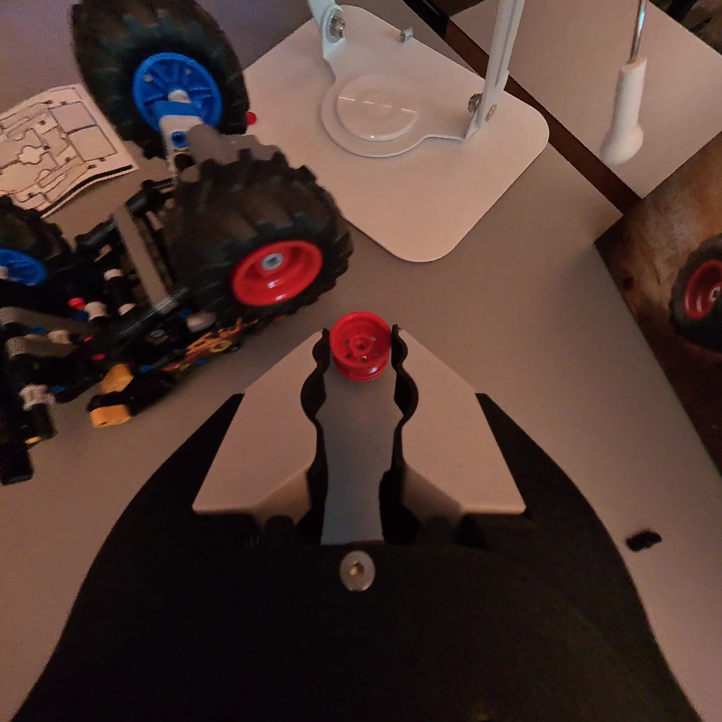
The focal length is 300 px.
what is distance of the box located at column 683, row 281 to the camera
Around 16.2 cm
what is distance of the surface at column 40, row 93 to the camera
Around 24.7 cm
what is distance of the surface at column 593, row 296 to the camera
Around 19.9 cm
